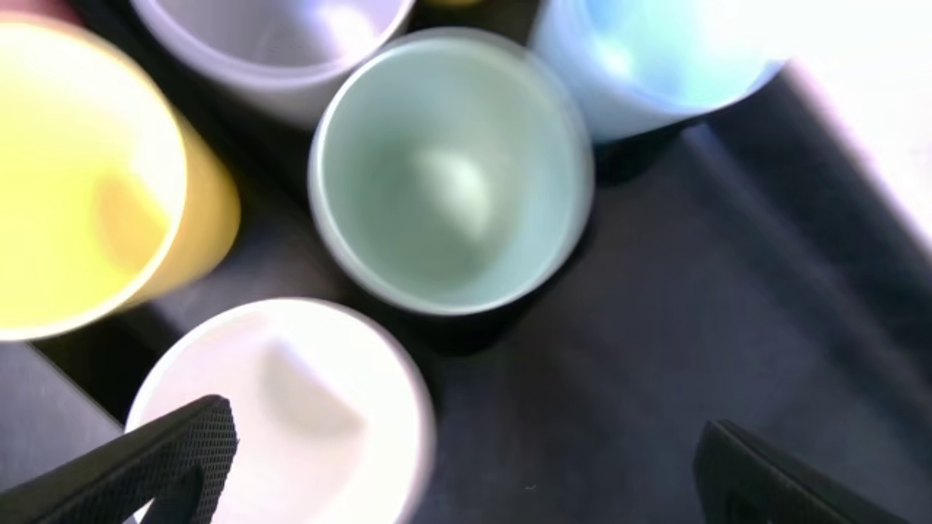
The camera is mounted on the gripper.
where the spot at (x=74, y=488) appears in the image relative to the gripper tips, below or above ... Below.
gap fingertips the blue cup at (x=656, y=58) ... 14 cm.
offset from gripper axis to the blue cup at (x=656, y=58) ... 6 cm right and 6 cm up.
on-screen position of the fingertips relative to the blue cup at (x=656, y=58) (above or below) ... Below.
